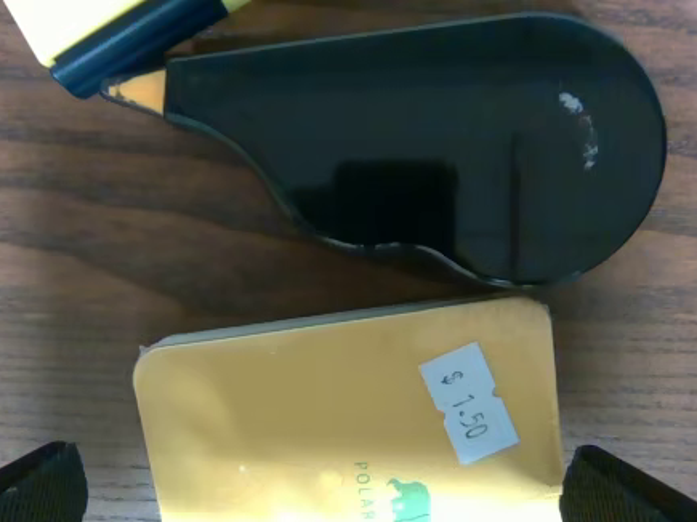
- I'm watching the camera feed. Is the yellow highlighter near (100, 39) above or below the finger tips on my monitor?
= above
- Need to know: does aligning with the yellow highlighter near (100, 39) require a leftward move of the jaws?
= yep
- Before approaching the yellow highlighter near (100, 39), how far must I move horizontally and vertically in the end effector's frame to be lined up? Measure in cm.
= 3.8 left / 7.2 up
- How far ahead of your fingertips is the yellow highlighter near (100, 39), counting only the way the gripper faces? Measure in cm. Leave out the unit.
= 2.9
